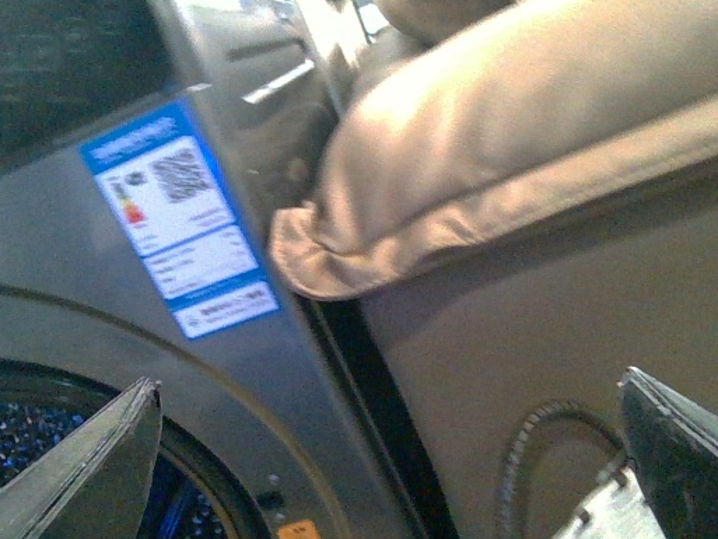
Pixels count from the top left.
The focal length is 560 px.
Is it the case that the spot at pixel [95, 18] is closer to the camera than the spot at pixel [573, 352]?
yep
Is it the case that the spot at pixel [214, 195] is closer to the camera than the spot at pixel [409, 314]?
yep
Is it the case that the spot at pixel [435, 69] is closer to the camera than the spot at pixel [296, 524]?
yep
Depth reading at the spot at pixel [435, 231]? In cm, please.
I'd say 30cm.
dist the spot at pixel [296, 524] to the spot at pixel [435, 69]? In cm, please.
The distance is about 33cm.
